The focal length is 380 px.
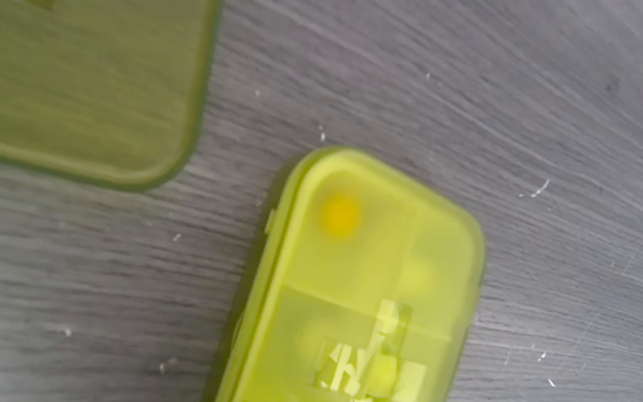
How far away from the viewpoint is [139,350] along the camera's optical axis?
8.5 centimetres

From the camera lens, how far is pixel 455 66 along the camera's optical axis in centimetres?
13.0

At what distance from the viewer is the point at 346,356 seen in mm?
97

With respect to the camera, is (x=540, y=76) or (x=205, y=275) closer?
(x=205, y=275)

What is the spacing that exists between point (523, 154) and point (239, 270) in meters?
0.113

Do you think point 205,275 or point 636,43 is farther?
point 636,43

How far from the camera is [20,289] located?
0.237 feet

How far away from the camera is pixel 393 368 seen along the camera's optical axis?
0.347 feet

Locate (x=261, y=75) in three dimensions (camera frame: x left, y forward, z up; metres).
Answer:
(0.015, 0.097, 0.028)

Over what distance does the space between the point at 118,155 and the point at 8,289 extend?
0.035m

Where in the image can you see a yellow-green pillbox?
(341, 345)

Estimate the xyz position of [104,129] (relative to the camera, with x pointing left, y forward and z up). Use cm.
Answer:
(4.7, 7.8, 1.4)

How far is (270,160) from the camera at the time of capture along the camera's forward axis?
3.90 inches

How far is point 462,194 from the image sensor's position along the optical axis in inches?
5.32

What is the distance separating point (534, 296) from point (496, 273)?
28 millimetres

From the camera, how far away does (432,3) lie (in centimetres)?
12.4

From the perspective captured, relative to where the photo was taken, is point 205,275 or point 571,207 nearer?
point 205,275

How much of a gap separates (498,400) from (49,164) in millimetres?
173
